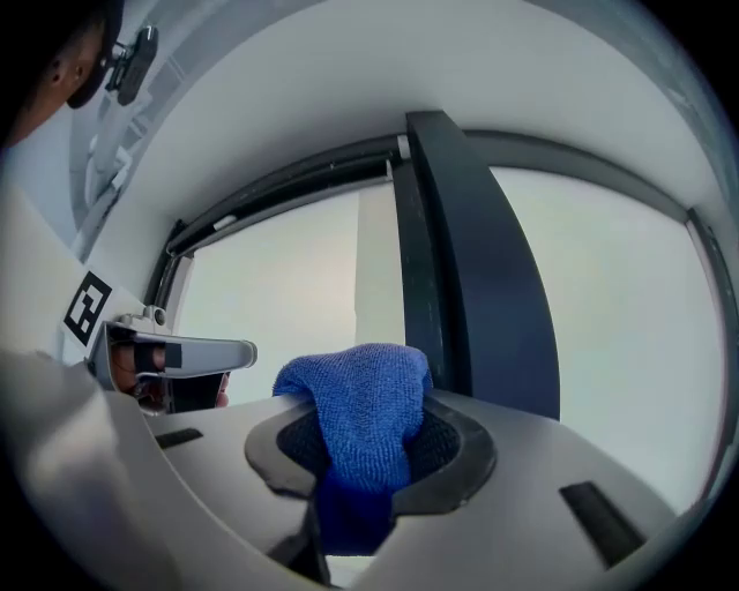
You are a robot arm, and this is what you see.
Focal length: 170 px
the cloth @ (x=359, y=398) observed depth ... 0.07 m
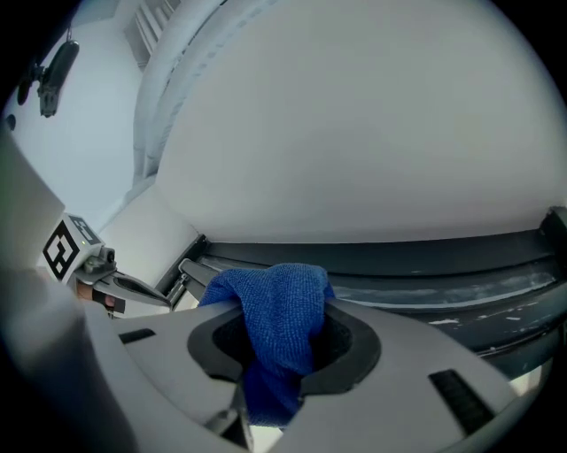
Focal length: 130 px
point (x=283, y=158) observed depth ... 0.14 m
